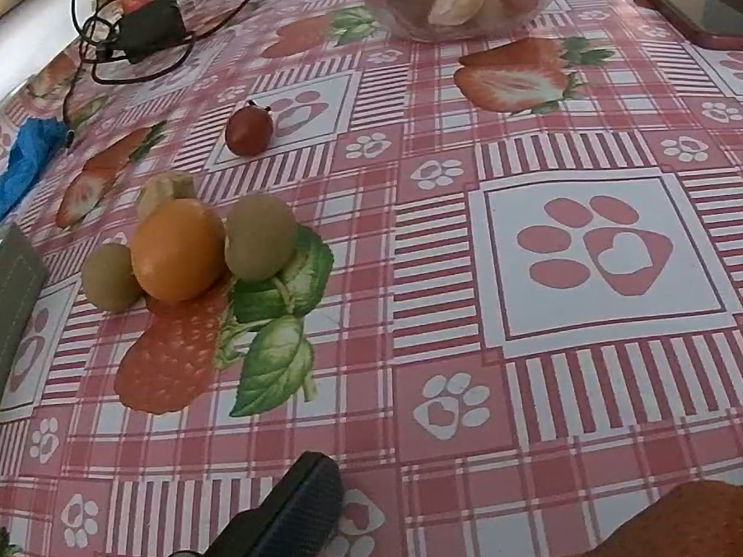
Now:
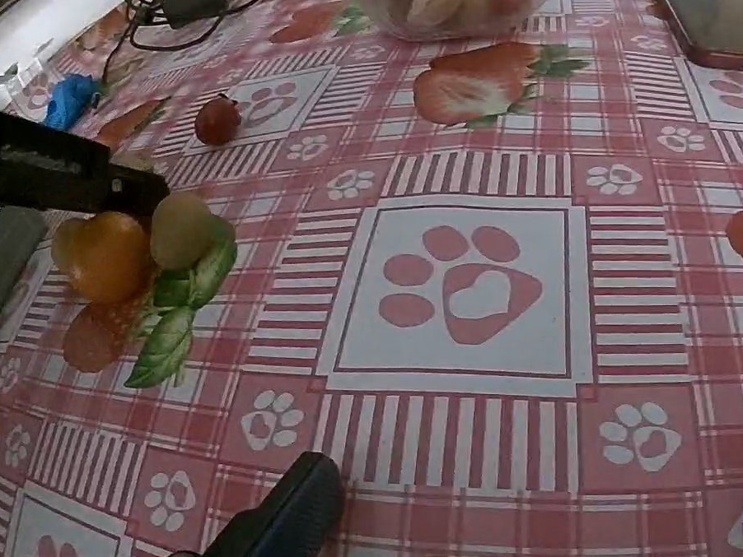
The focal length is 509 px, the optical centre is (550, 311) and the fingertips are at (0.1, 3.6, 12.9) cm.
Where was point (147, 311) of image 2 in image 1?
[232, 330]
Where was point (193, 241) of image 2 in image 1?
[280, 243]
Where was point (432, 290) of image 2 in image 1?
[578, 254]
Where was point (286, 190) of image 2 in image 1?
[363, 187]
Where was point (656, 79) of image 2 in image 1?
[675, 62]
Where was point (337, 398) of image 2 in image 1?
[522, 364]
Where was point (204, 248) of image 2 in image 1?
[291, 251]
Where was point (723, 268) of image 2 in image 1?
out of view
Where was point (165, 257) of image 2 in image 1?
[248, 262]
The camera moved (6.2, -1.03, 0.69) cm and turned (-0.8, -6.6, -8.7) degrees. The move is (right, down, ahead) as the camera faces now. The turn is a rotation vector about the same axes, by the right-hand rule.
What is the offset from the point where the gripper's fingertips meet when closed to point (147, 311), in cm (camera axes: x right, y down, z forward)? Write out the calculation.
Same point in image 1: (232, 330)
Lens distortion: too large to triangulate
Depth ≈ 14.2 cm
Right of the camera ≈ -14.6 cm
Down from the camera ≈ 0.0 cm
Offset = (right, down, depth) − fingertips = (-14.6, 0.0, 14.2) − (0.1, 3.6, 12.9) = (-14.7, -3.6, 1.3) cm
Between the fingers? no
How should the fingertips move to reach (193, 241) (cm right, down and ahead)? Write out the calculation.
Same point in image 1: (280, 243)
Lens distortion: too large to triangulate
Depth ≈ 14.8 cm
Right of the camera ≈ -12.8 cm
Down from the camera ≈ -2.5 cm
Offset = (right, down, depth) − fingertips = (-12.8, -2.5, 14.8) − (0.1, 3.6, 12.9) = (-12.9, -6.1, 1.9) cm
Between the fingers? no
